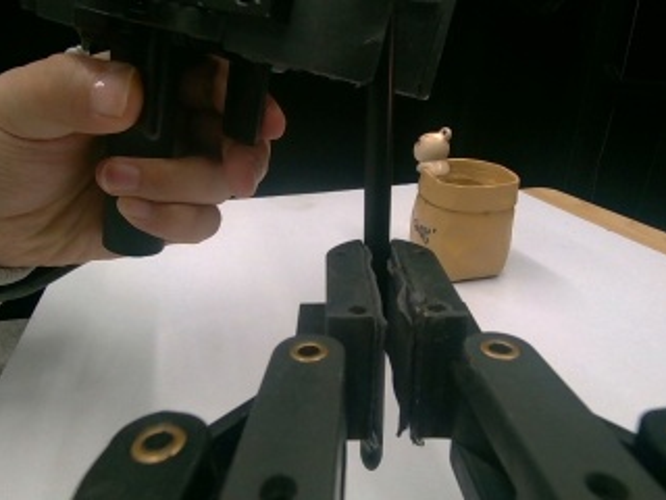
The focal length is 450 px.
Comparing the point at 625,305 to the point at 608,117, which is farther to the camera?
the point at 608,117

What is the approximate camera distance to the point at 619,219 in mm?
521

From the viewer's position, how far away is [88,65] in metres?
0.141

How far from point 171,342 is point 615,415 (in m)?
0.244

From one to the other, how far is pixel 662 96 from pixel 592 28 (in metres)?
0.259

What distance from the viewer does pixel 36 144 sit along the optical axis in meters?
0.163

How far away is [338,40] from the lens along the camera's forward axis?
0.093 m

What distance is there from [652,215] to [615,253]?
3.763 feet

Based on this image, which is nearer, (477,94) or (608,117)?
(477,94)

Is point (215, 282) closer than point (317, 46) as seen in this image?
No

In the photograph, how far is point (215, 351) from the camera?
26.5 cm

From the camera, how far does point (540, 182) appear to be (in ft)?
4.470

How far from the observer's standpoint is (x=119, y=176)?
6.62 inches

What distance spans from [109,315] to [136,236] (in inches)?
5.04

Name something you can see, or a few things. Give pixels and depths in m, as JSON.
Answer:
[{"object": "thin brush", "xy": [377, 157], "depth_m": 0.084}, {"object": "tan pot", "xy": [467, 219], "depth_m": 0.322}]

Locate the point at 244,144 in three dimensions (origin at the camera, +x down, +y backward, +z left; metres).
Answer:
(-0.040, -0.172, 0.033)

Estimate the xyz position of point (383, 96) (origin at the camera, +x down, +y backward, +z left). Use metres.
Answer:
(-0.035, -0.104, -0.012)

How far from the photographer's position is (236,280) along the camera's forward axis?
1.128ft
